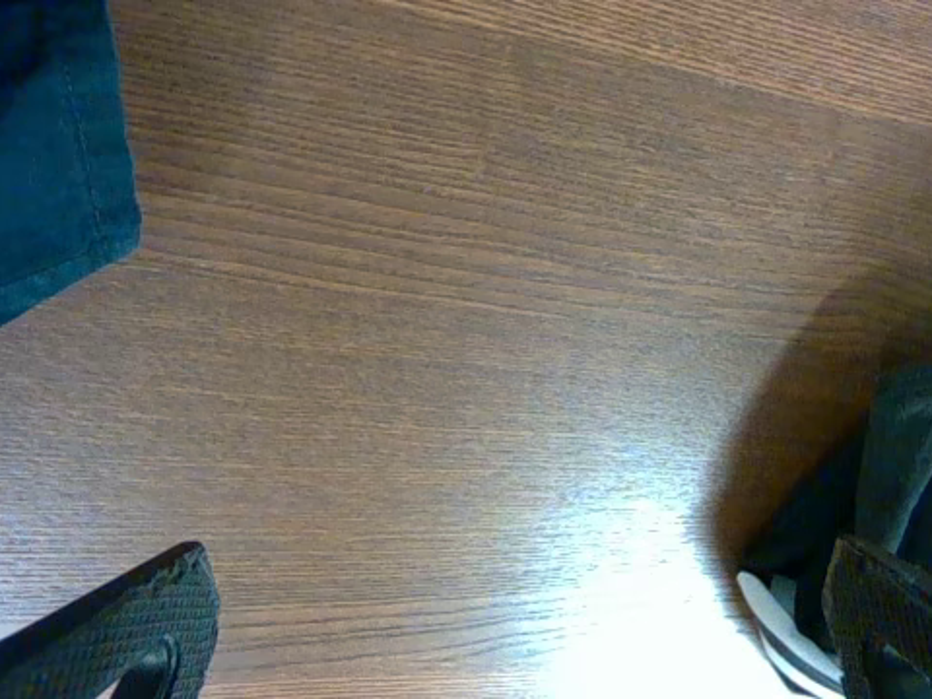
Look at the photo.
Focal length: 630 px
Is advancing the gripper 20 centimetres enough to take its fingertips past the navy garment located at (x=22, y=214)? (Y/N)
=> Y
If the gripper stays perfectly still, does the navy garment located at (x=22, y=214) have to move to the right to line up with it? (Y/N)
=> Y
